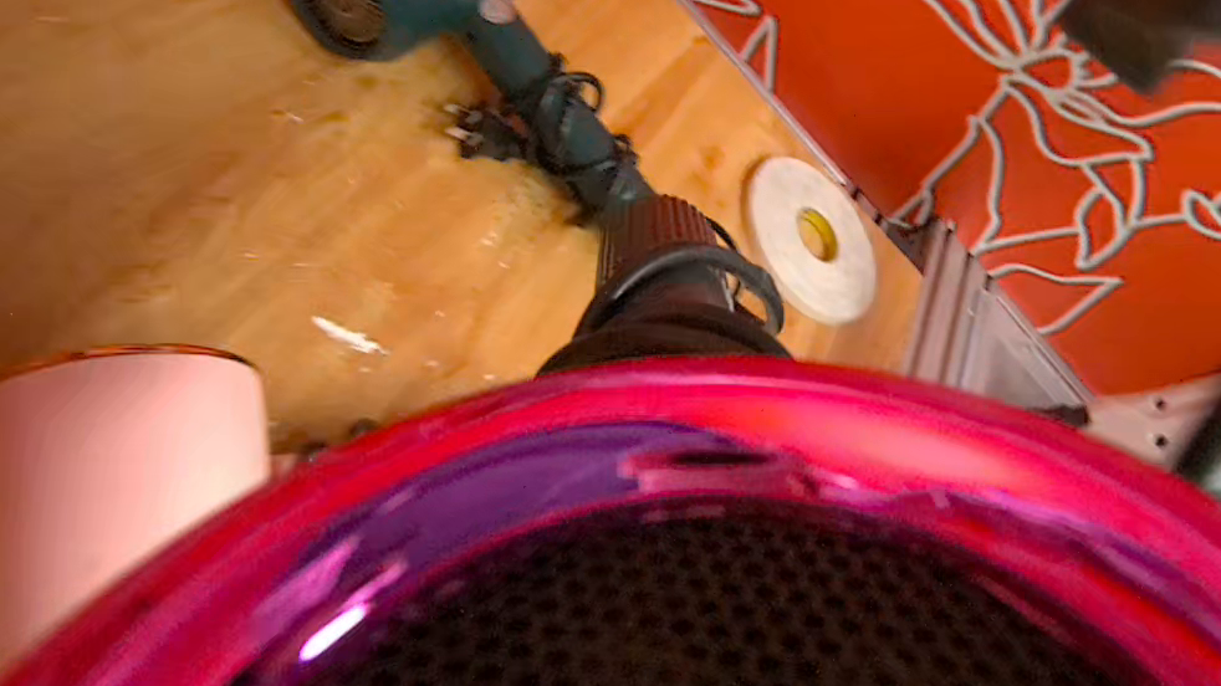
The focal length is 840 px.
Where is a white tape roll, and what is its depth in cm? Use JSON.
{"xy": [810, 235], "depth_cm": 61.6}
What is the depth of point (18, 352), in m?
0.292
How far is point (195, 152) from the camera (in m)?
0.356
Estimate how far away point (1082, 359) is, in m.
0.808
